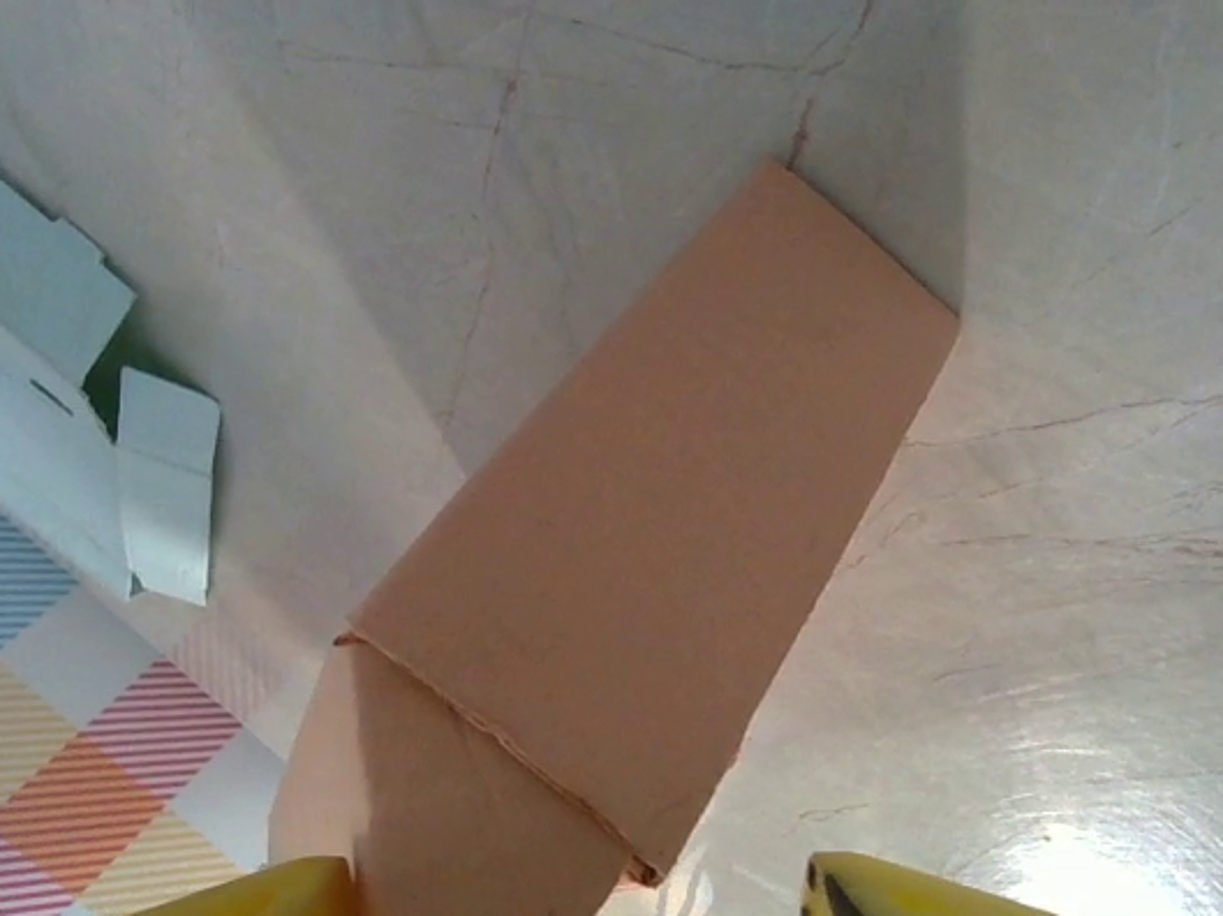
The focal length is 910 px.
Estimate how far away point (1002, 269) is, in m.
0.133
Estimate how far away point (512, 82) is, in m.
0.158
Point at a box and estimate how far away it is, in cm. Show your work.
Pixel: (646, 510)
Edges: (451, 497), (740, 743)
Size in the image = √((740 − 451)² + (743 − 497)²) = 380 px
Physical size ≈ 4.3 cm
Distance from the camera = focal length × physical size / size in the image = 910 × 4.3 / 380 = 10.3 cm
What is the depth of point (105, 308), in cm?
29.2
